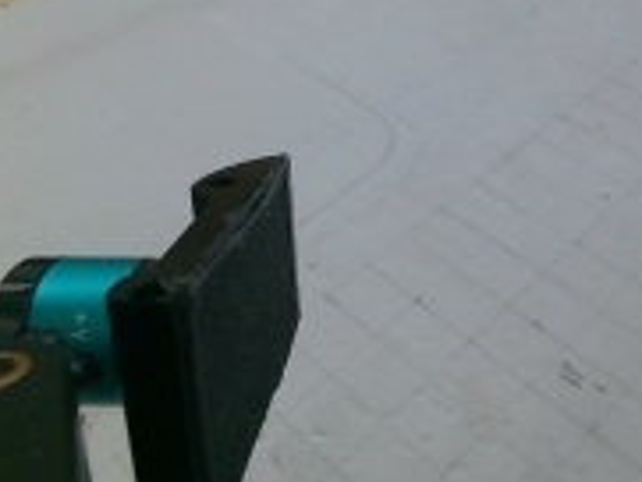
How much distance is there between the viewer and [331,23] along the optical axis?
0.39 m

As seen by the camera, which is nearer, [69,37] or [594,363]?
[594,363]

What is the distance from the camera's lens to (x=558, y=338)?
0.24 m

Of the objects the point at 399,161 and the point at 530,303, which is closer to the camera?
the point at 530,303

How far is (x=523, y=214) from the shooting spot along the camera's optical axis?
28.4 centimetres

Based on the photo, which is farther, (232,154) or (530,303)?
(232,154)

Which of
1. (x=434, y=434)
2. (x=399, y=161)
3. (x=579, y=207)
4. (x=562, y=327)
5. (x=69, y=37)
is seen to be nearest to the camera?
(x=434, y=434)

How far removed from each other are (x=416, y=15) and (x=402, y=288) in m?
0.18

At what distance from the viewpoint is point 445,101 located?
1.099 feet

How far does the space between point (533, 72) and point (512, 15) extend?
0.05m

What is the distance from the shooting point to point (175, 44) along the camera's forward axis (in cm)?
38.1

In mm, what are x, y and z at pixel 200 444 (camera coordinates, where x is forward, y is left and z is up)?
(75, 11, -19)

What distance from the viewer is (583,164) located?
30.1 centimetres

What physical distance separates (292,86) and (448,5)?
0.342ft

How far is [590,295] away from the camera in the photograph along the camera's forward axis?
0.26 m

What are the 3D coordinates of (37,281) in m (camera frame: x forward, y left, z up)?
(0.086, 0.029, -0.004)

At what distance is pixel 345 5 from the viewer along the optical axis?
39.7 cm

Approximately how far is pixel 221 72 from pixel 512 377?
7.93 inches

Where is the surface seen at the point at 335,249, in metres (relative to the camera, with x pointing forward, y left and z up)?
(0.280, -0.006, -0.003)

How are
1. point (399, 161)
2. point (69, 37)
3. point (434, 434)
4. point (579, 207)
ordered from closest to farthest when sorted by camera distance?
point (434, 434) < point (579, 207) < point (399, 161) < point (69, 37)

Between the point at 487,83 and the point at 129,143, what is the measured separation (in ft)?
0.51

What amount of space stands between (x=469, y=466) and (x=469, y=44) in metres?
0.22

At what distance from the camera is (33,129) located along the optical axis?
0.34 metres
